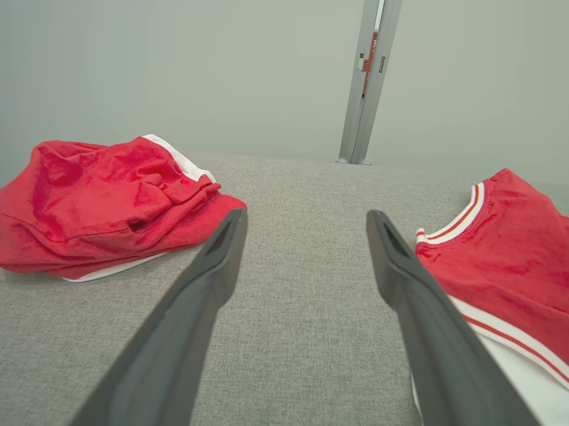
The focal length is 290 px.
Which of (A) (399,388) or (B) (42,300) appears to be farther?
(B) (42,300)

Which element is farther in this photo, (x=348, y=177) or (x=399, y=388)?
(x=348, y=177)

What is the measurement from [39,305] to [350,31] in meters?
0.685

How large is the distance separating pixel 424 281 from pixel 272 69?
26.55 inches

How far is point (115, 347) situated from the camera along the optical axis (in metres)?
0.191

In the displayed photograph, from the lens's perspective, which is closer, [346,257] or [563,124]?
[346,257]

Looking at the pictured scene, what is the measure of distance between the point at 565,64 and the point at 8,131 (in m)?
1.381

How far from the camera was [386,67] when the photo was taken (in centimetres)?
64.0

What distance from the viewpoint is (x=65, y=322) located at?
20.3cm

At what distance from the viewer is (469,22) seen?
1.909 feet

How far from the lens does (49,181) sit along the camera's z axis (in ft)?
0.858

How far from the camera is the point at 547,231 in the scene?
0.252 meters

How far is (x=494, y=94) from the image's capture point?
0.664 metres

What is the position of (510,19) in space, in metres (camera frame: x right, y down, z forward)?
(0.493, -0.423, 0.574)

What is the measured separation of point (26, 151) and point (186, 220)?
786 mm

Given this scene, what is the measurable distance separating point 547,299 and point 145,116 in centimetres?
80.0

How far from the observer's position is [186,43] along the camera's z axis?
0.620 meters

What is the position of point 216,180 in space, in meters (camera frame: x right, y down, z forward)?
(-0.086, -0.042, 0.370)

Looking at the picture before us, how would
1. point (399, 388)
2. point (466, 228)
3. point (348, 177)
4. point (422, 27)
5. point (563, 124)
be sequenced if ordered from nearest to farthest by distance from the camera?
point (399, 388), point (466, 228), point (348, 177), point (422, 27), point (563, 124)

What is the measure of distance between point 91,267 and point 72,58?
64.7 centimetres

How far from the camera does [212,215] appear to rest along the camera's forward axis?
0.899ft

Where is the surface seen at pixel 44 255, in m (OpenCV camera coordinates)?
(-0.174, 0.031, 0.212)

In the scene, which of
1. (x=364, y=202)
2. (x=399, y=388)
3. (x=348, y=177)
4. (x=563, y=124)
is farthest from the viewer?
(x=563, y=124)
